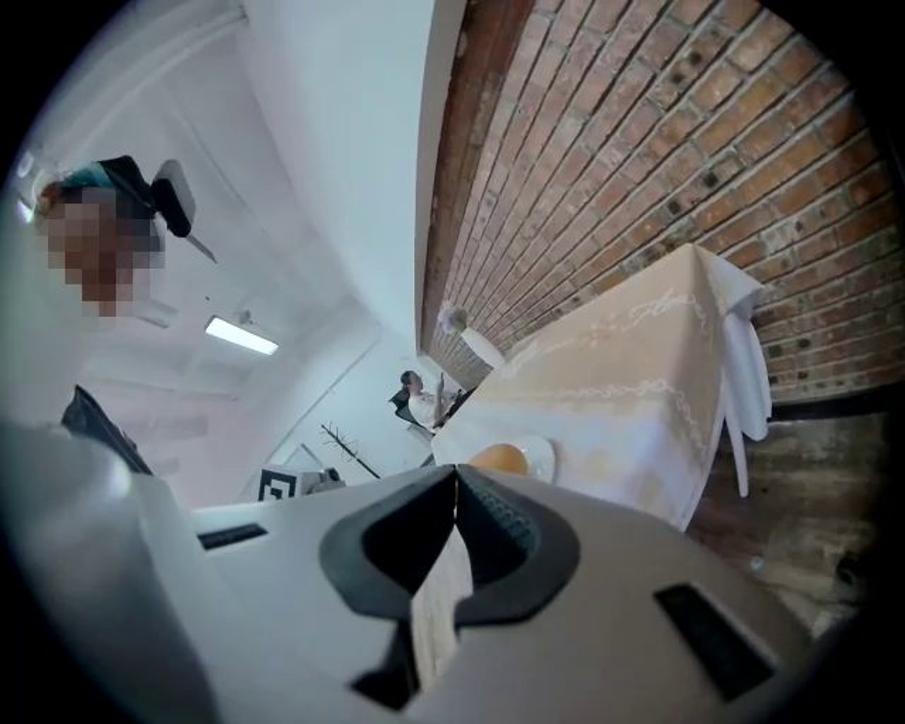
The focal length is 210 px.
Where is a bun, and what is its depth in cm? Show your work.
Position in the image: (498, 458)
Opposite edges: (476, 454), (527, 461)
Size in pixels = sqrt((527 - 476)^2 + (461 - 454)^2) = 51 px
Actual size ≈ 5.9 cm
Depth = focal length * actual size / size in pixels = 210 * 5.9 / 51 = 24.3 cm
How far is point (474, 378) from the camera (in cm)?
261.1
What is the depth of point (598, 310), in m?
0.437
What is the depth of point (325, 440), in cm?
316.2
